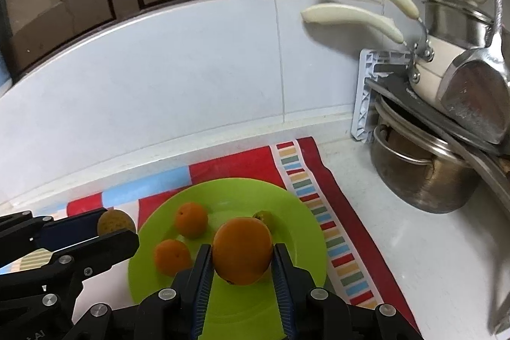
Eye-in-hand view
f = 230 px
Tell me how wide the orange at pixel (242, 247) is. [millimeters]
28 mm
Estimate depth: the lime-green plate. [millimeters]
197 mm
Which sits closer to the camera, the speckled brown-yellow fruit at pixel (113, 220) or the orange at pixel (242, 247), in this frame?
the orange
